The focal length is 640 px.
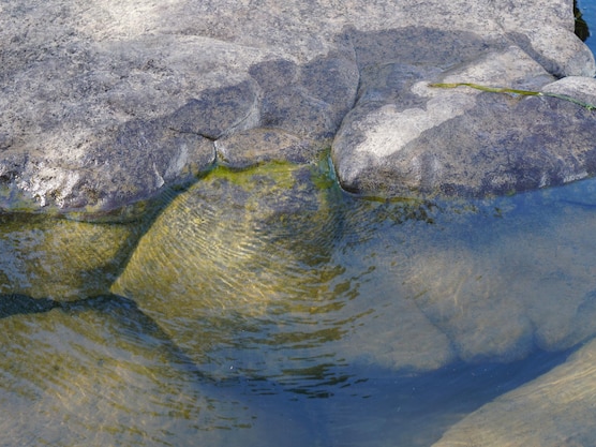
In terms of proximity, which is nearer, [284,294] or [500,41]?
[284,294]

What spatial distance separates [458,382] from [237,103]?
6.75 ft

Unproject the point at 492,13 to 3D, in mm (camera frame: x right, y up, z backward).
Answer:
(1465, 1582, -4802)

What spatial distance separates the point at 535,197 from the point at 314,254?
136 centimetres

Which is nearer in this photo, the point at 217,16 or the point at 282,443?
the point at 282,443

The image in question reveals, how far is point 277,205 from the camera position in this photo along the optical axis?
355 cm

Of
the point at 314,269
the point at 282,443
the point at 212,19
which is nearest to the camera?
the point at 282,443

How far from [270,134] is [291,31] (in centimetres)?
101

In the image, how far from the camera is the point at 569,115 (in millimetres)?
3954

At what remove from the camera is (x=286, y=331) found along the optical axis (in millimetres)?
3130

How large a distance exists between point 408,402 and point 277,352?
0.65 m

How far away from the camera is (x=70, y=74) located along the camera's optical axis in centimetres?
401

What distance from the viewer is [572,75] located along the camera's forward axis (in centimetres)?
443

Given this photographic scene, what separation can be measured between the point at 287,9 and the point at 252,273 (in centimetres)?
228

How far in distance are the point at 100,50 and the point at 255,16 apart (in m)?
1.11

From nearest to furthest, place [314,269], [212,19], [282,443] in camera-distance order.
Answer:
[282,443]
[314,269]
[212,19]

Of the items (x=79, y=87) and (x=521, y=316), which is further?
(x=79, y=87)

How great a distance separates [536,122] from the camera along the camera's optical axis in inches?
154

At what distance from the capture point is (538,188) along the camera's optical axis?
3723mm

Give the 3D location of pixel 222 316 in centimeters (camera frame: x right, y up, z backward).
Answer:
(-37, -46, -319)

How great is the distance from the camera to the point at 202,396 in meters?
2.90

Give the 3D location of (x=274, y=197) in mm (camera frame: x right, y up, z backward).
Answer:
(-128, 144, -3583)

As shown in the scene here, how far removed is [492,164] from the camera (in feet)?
12.2
